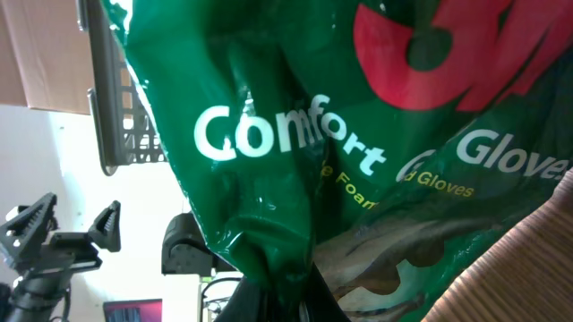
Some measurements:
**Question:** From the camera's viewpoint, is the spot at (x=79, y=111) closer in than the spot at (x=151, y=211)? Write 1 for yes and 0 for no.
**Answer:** 1

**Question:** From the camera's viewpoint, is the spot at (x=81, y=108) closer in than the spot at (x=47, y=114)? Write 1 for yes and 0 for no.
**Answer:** 1

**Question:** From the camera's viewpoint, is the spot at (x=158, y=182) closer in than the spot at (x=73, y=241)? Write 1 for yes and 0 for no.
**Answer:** 0

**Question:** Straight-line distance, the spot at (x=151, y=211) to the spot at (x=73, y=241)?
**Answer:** 2.57 meters

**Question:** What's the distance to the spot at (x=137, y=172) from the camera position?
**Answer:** 2.62 meters

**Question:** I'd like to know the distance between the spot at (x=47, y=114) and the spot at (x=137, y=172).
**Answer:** 0.80 meters

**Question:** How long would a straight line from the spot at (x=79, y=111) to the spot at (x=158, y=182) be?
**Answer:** 1.95 meters

